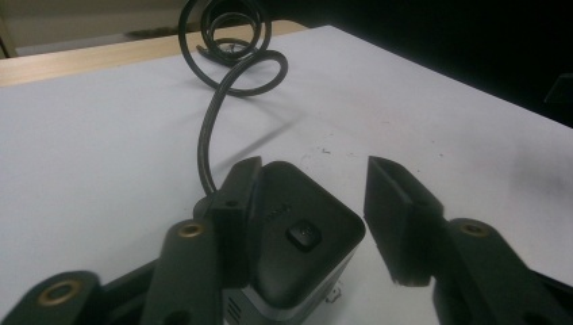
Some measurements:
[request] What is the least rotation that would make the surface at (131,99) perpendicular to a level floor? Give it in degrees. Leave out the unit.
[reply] 90
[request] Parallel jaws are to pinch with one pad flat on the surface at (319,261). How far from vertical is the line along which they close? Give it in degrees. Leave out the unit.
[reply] 2
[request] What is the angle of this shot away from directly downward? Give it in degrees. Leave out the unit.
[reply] 49
